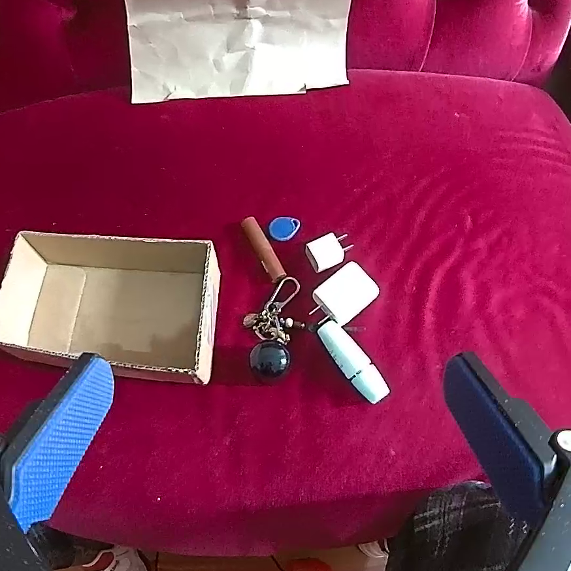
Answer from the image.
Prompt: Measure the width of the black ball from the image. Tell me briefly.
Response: 0.035 m

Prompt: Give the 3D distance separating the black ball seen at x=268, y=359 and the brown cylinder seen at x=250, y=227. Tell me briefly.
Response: That's roughly 0.144 m.

